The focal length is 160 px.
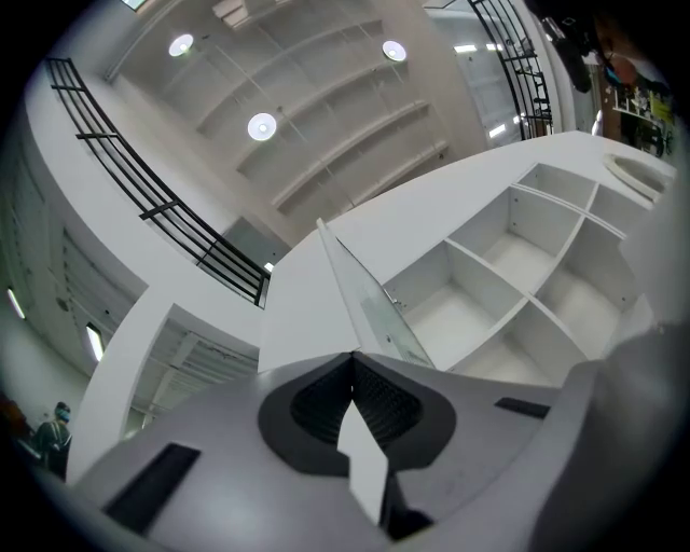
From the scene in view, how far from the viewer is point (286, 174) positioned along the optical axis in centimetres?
358.7

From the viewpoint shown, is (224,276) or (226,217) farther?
(226,217)

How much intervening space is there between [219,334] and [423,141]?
6016mm

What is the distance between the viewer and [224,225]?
7.779ft

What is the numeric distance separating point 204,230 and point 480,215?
8.719 ft

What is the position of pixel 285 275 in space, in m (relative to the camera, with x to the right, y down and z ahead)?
(-0.702, 0.011, 1.767)

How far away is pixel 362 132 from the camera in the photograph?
3.370 meters

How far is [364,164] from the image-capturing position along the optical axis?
3.879m

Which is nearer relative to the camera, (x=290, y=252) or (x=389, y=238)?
(x=389, y=238)

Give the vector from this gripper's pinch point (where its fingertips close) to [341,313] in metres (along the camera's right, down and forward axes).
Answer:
(-0.044, 0.168, 0.804)

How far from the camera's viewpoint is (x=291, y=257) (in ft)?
6.592

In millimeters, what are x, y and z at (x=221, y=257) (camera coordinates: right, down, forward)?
(-1596, -221, 1763)

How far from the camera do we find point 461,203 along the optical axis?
2.828 feet

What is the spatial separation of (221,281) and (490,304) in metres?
2.305

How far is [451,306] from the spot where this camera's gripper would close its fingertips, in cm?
61.8

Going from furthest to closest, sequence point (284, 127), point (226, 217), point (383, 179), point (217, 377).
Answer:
point (383, 179)
point (284, 127)
point (226, 217)
point (217, 377)

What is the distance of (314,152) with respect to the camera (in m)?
3.443

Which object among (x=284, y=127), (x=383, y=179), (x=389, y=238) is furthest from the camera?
(x=383, y=179)

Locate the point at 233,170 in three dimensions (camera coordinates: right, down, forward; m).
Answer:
(-2.700, -2.460, 3.009)

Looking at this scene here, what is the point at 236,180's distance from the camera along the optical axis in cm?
290.6

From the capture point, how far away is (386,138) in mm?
3569

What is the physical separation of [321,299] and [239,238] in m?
3.572

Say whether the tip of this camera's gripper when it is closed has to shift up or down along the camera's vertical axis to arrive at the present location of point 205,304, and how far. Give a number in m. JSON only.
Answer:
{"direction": "down", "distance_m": 0.179}

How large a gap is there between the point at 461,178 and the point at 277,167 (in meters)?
4.039

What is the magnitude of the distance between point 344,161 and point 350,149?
0.354m

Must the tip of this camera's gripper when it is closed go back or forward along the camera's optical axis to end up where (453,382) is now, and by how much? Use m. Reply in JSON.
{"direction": "back", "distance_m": 0.052}
